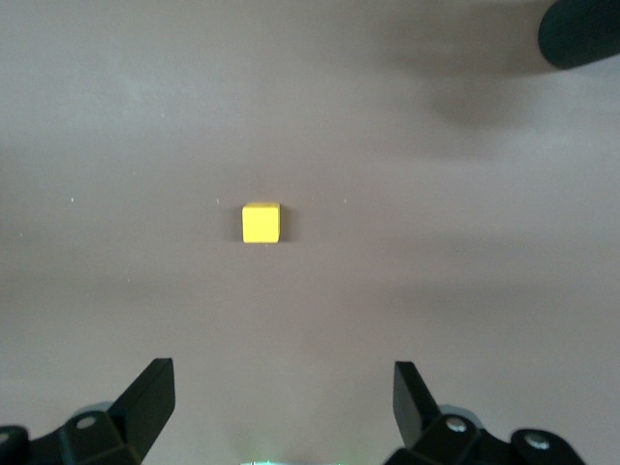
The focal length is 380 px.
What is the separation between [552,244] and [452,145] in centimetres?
22.4

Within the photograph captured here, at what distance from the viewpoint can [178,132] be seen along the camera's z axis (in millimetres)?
543

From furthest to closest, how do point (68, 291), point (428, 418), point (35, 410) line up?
point (35, 410) > point (68, 291) > point (428, 418)

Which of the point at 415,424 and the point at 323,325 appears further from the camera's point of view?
the point at 323,325

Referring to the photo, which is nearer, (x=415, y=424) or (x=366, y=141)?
(x=415, y=424)

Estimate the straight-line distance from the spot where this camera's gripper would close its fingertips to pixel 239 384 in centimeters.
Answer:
51.6

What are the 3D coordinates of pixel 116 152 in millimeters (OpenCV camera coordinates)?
(-289, -120, 549)

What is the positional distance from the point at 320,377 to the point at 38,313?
0.47 meters

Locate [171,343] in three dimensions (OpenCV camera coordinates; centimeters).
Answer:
(-23.1, 18.0, 61.4)

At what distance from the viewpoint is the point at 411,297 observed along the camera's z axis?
59.6cm

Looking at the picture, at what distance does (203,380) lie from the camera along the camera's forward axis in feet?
2.06

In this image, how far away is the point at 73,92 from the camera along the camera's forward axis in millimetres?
531

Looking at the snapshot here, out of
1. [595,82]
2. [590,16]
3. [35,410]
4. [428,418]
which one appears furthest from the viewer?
[35,410]

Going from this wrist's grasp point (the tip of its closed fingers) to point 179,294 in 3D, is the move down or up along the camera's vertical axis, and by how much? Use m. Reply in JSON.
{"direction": "down", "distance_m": 0.036}

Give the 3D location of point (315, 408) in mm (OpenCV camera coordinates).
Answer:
(5, 298, 639)

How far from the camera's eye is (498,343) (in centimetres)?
61.2

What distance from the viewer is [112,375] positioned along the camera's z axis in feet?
2.06

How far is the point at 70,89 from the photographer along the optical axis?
0.53 m

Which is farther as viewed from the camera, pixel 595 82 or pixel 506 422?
pixel 506 422

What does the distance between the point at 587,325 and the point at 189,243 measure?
653 mm

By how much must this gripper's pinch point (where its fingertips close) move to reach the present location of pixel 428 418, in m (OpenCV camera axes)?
(0.046, -0.004, -0.050)

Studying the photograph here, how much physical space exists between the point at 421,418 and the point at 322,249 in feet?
1.53

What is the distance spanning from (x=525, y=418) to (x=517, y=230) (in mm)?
338

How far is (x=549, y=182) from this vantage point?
0.56 meters

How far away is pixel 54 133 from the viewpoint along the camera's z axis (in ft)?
1.78

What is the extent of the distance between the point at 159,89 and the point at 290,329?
41.2cm

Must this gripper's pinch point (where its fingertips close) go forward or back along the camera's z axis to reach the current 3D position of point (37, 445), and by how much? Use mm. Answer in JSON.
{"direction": "back", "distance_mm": 60}
